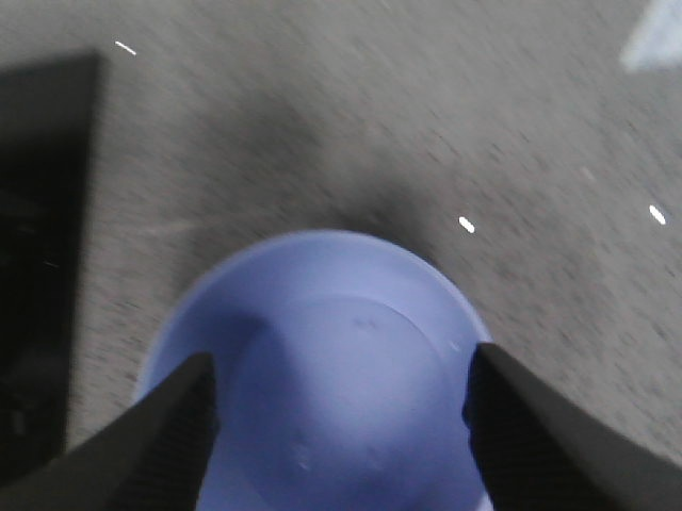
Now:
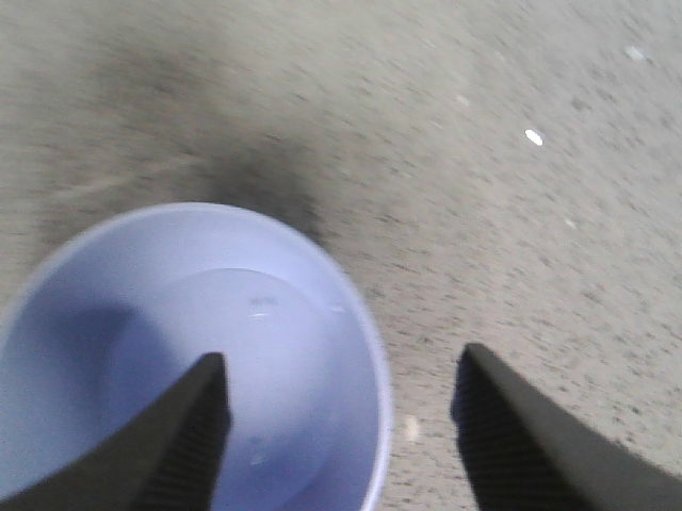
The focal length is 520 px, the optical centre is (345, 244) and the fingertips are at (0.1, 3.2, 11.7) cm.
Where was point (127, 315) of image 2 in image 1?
[260, 325]
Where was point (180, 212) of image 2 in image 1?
[317, 239]
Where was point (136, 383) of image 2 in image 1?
[260, 385]
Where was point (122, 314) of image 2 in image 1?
[256, 323]
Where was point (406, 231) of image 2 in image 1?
[521, 287]
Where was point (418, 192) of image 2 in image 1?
[536, 252]
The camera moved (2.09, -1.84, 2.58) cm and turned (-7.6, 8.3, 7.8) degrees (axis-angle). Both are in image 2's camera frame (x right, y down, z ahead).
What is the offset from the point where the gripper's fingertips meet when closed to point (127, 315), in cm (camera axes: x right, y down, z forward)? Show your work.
In image 1: (260, 325)
Lens distortion: small
Without the rotation = (260, 325) rotated by (7.6, -8.3, -7.8) degrees = (190, 273)
Shift in x = 190 - 127 = 63 px
Pixels from centre = 190 - 345 = -155 px
Depth = (focal length * move right - pixels from centre * move ahead) / shift = (520 * 2.09 - (-155) * 2.58) / 63 = (1086.8 - (-399.9)) / 63 = 1486.7 / 63 = 23.6 cm
Right of the camera = (x - centre x) * depth / focal length = (127 - 345) * 23.6 / 520 = -9.9 cm
Down from the camera = (y - centre y) * depth / focal length = (315 - 244) * 23.6 / 520 = 3.2 cm
Offset = (right, down, depth) - fingertips = (-9.9, 3.2, 23.6) - (0.1, 3.2, 11.7) = (-10.0, 0.0, 11.9) cm
Between the fingers? no
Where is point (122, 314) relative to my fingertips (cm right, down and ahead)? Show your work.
In image 1: (256, 323)
Lens distortion: small
Without the rotation = (256, 323) rotated by (7.6, -8.3, -7.8) degrees = (185, 272)
Shift in x = 185 - 122 = 63 px
Pixels from centre = 185 - 345 = -160 px
Depth = (focal length * move right - pixels from centre * move ahead) / shift = (520 * 2.09 - (-160) * 2.58) / 63 = (1086.8 - (-412.8)) / 63 = 1499.6 / 63 = 23.8 cm
Right of the camera = (x - centre x) * depth / focal length = (122 - 345) * 23.8 / 520 = -10.2 cm
Down from the camera = (y - centre y) * depth / focal length = (314 - 244) * 23.8 / 520 = 3.2 cm
Offset = (right, down, depth) - fingertips = (-10.2, 3.2, 23.8) - (0.1, 3.2, 11.7) = (-10.3, 0.0, 12.1) cm
Between the fingers? no
